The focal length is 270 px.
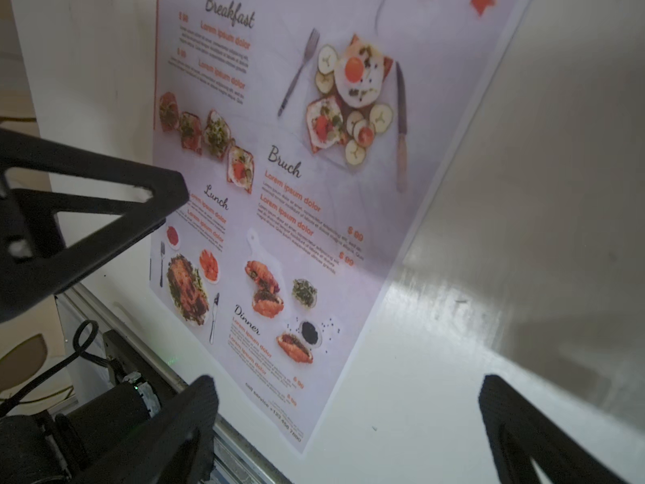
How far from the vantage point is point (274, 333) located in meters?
0.182

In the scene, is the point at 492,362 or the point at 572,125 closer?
the point at 572,125

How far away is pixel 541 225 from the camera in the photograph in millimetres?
88

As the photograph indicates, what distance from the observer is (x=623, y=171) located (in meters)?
0.073

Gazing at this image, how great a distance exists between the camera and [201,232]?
201 mm

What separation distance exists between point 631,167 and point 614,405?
0.252ft

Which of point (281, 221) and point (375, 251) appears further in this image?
point (281, 221)

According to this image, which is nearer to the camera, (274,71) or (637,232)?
(637,232)

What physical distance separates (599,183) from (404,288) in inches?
2.96

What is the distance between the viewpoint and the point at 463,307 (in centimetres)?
10.9

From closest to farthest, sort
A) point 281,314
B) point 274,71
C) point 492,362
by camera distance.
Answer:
point 492,362, point 274,71, point 281,314

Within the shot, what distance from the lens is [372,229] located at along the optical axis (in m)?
0.124

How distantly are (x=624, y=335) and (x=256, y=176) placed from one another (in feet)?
0.554

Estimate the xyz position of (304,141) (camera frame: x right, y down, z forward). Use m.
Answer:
(-0.008, -0.046, 0.134)

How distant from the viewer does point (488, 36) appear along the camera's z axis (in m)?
0.084

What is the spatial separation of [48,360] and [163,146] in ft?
2.008

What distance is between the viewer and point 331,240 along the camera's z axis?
0.452ft

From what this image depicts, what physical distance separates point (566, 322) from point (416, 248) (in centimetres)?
5.7

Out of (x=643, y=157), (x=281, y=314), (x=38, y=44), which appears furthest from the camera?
(x=38, y=44)

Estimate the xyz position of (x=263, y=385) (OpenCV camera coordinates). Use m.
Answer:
(-0.041, 0.096, 0.203)

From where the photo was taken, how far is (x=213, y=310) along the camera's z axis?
21.7cm

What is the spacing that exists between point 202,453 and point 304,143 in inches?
4.70

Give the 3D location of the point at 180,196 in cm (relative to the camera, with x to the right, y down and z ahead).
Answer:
(-6.9, -2.1, 14.0)
